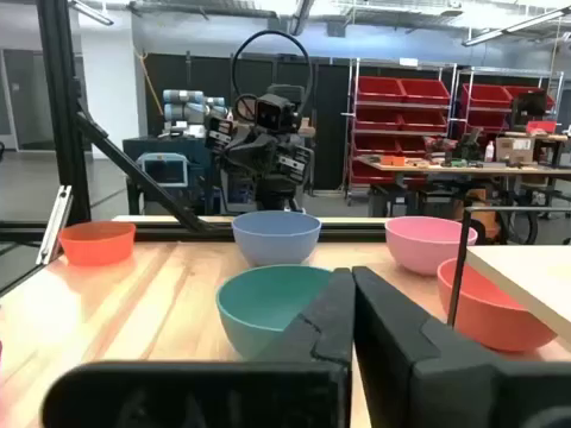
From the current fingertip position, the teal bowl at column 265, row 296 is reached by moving 6.5 cm left, 19.1 cm down and 29.7 cm forward.
